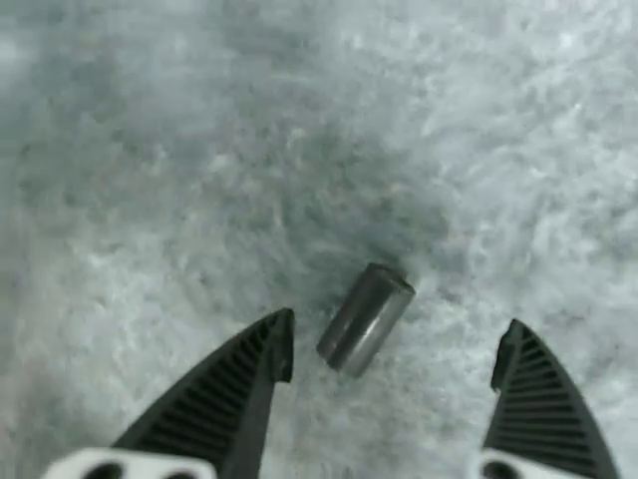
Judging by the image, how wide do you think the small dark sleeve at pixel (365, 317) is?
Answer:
0.017 m
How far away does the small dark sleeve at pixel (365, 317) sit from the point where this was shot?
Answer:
0.145 m
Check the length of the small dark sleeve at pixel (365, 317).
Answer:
0.037 m
